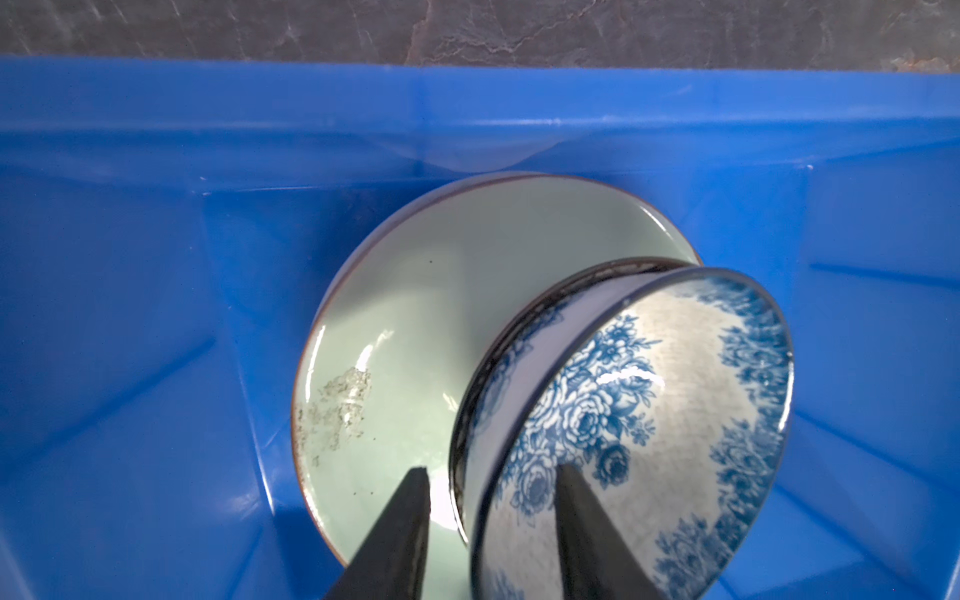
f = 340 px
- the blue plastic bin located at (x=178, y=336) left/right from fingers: Left by 11.4 cm
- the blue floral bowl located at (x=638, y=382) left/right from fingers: Right by 6.4 cm
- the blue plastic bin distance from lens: 12.6 cm
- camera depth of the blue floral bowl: 14.0 cm
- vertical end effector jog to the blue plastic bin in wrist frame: Up by 1.8 cm
